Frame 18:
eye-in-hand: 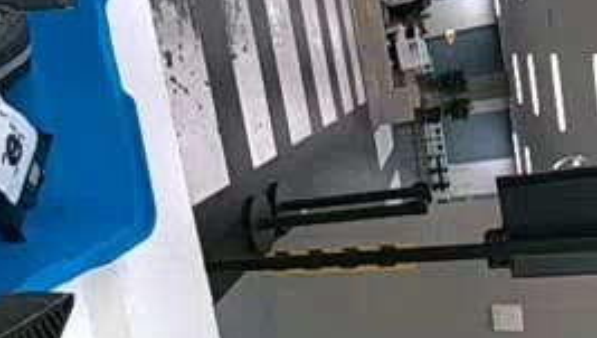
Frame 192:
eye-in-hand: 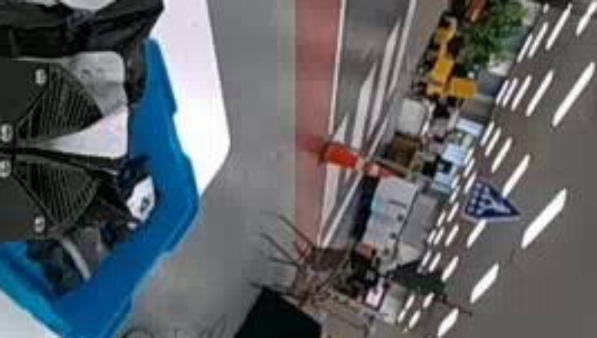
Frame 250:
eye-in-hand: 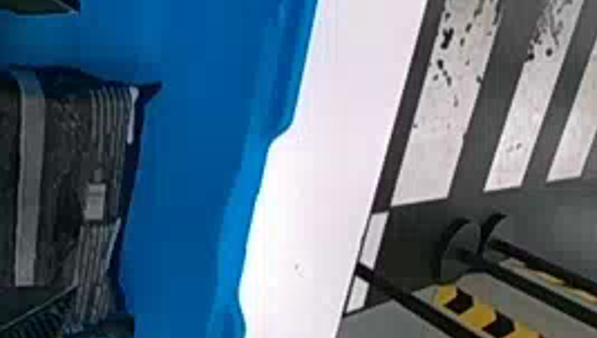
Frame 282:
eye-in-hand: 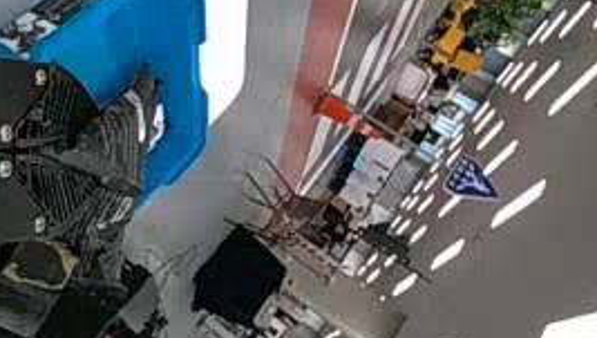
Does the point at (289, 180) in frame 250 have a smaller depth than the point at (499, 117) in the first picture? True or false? true
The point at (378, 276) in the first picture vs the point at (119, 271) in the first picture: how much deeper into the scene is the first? ~2.03 m
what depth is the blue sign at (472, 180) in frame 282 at ~4.68 m
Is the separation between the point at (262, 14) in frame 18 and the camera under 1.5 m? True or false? false
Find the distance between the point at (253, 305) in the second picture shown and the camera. ~4.90 m
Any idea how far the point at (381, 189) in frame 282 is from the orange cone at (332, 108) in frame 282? ~5.00 m
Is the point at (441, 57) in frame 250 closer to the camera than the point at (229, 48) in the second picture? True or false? true
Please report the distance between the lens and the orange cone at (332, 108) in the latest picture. ~5.04 m
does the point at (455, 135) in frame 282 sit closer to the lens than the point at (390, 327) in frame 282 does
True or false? false
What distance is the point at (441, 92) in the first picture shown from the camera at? ~10.11 m
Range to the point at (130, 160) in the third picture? ~0.21 m
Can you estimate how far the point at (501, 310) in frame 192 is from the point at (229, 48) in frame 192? ~5.16 m
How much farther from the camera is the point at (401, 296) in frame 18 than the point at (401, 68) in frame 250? 2.13 m
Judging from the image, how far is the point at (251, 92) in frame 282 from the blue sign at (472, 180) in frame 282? ~2.43 m
